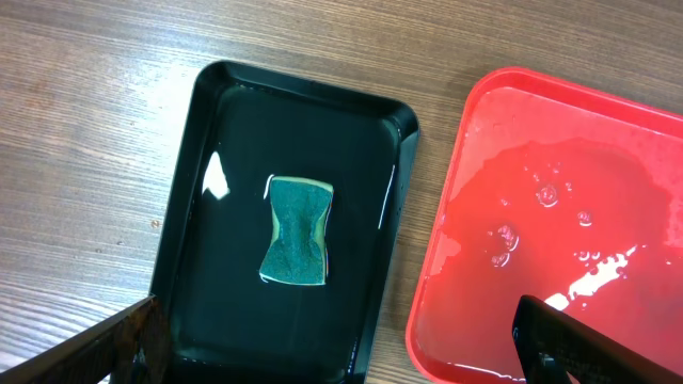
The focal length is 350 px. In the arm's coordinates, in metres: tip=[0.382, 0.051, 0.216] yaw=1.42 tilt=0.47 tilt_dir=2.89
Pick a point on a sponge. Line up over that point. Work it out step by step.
Sponge: pixel (297, 232)
Spot straight below the gripper: (328, 231)
Gap right in the image ≈ -0.027 m
Gap up in the image ≈ 0.003 m
Image right, in the arm's axes = (cos(yaw), sin(yaw)) = (cos(1.42), sin(1.42)) = (0.150, 0.989)
Image up, in the arm's axes = (-sin(yaw), cos(yaw)) = (-0.989, 0.150)
Move = gap right × image right + gap up × image up = -0.027 × (0.150, 0.989) + 0.003 × (-0.989, 0.150) = (-0.007, -0.026) m
Goal = tip + move = (0.382, 0.051) + (-0.007, -0.026) = (0.375, 0.025) m
Distance to move = √((-0.007)² + (-0.026)²) = 0.027 m
Lined up to begin with (within 0.02 m)? 0.027 ≥ 0.02, so no
